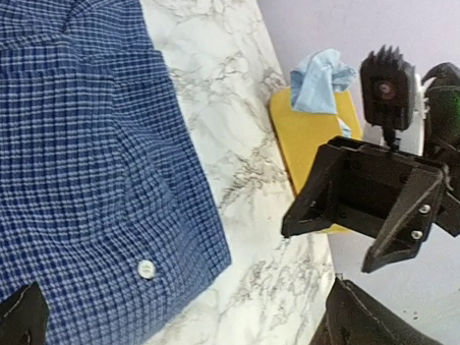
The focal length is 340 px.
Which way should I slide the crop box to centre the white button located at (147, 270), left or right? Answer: left
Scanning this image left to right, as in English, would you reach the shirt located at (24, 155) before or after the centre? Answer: before
